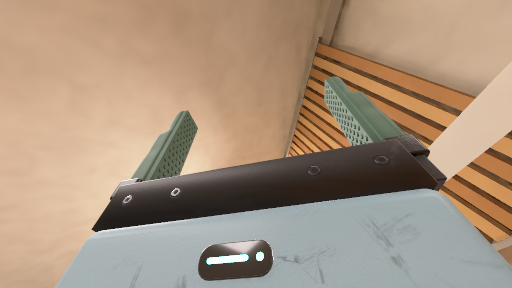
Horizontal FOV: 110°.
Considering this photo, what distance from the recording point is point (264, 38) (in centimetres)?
247.4

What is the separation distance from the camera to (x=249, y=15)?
2202mm

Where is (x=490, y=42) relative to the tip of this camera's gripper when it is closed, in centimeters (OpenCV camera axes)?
(185.7, -77.2, 127.6)

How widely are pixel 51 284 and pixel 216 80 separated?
478.5 centimetres

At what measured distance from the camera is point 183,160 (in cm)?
12.9

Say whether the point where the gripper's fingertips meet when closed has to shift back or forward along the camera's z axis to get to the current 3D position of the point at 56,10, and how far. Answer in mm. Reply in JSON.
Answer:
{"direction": "forward", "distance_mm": 1309}

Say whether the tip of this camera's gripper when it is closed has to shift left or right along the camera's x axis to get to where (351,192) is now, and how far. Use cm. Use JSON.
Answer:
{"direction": "right", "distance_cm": 2.8}

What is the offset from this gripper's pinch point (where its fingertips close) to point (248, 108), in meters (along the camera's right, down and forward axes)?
(-0.128, -0.578, 2.942)

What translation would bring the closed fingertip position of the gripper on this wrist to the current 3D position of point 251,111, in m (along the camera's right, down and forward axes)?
(-0.079, -0.540, 3.018)

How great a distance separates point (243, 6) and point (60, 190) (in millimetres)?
3281

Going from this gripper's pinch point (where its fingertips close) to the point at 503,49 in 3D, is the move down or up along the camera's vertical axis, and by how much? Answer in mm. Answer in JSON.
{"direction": "up", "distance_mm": 695}

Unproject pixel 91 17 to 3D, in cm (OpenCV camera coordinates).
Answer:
(-143.9, -110.6, 157.5)

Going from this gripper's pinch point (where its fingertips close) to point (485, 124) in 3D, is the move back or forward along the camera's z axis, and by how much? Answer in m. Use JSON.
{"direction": "forward", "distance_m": 0.046}

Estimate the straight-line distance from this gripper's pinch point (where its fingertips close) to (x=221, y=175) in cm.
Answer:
9.3

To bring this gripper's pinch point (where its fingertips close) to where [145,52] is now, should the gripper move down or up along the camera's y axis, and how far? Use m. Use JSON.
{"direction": "up", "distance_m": 0.941}

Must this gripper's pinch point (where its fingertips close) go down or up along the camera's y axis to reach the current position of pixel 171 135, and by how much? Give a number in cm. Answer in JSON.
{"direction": "down", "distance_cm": 2.6}

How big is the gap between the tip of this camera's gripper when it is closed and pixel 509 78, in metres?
0.249

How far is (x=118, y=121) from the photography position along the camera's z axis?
2193mm

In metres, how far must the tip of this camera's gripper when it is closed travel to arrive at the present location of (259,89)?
2.943

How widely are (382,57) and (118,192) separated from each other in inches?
107.71
